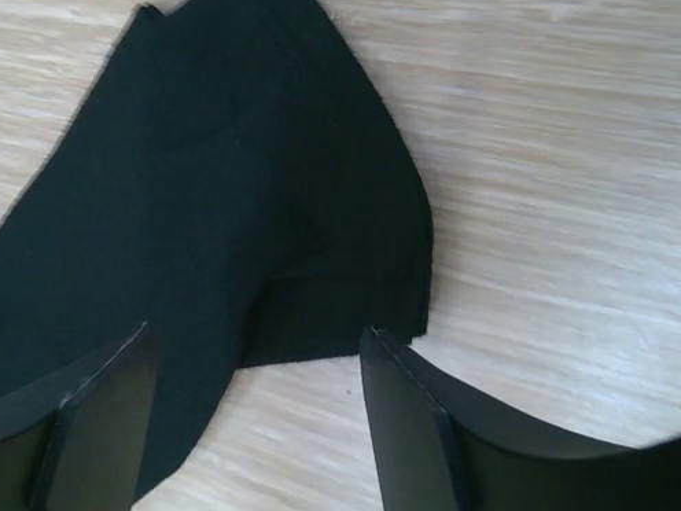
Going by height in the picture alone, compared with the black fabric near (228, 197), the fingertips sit lower.
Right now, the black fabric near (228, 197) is 0.077 metres from the gripper tips.
